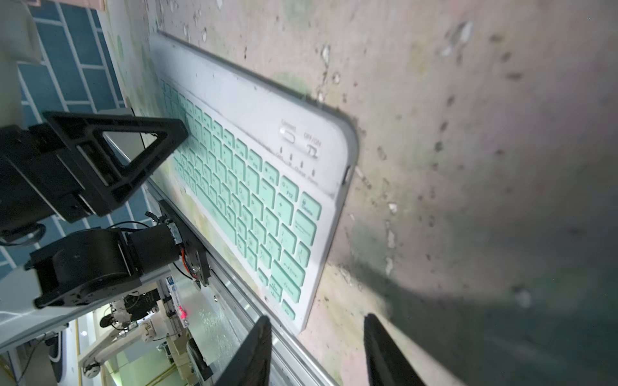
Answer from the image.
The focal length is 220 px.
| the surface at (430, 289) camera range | 8.1 centimeters. |
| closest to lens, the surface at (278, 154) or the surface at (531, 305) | The surface at (531, 305). |
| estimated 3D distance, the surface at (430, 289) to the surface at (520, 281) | 2.7 centimeters. |
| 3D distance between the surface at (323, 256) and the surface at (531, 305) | 7.8 centimeters. |
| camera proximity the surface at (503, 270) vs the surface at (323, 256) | The surface at (503, 270). |
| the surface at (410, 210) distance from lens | 7.8 centimeters. |
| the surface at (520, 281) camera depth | 6.1 centimeters. |
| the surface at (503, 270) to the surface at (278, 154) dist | 10.0 centimeters. |
